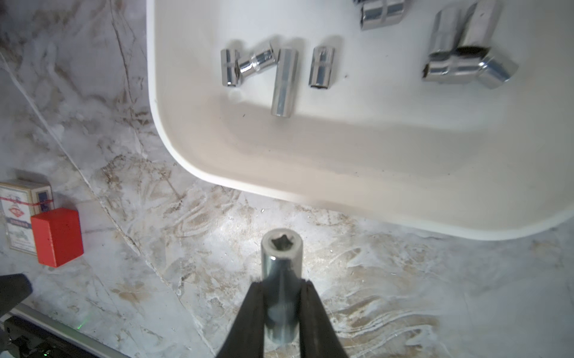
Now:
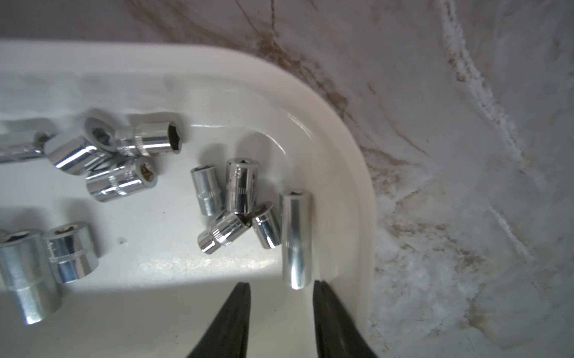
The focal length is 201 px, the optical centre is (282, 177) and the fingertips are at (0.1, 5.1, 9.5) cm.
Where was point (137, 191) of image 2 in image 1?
[385, 25]
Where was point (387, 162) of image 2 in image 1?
out of view
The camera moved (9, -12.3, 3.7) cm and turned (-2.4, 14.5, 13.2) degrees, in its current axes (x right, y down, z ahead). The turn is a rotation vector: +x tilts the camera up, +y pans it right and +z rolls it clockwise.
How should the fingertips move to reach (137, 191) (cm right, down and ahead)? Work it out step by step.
In image 1: (385, 25)
Lens distortion: small, but non-square pixels can throw off triangulation
Estimated depth ≈ 10.7 cm
Right of the camera = (x − centre x) × depth / focal length = (137 − 282) × 10.7 / 201 = -7.7 cm
Down from the camera = (y − centre y) × depth / focal length = (191 − 177) × 10.7 / 201 = 0.7 cm
Offset = (right, down, depth) − fingertips = (-7.7, 0.7, 10.7) − (0.1, 5.1, 9.5) = (-7.8, -4.4, 1.2) cm
Would the fingertips close on that exact spot? no
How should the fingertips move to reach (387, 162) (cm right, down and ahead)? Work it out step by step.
In image 1: out of view, so can't triangulate
Estimated depth ≈ 12.9 cm
Right of the camera = (x − centre x) × depth / focal length = (387 − 282) × 12.9 / 201 = 6.7 cm
Down from the camera = (y − centre y) × depth / focal length = (162 − 177) × 12.9 / 201 = -1.0 cm
Offset = (right, down, depth) − fingertips = (6.7, -1.0, 12.9) − (0.1, 5.1, 9.5) = (6.6, -6.1, 3.4) cm
Would the fingertips close on that exact spot? no
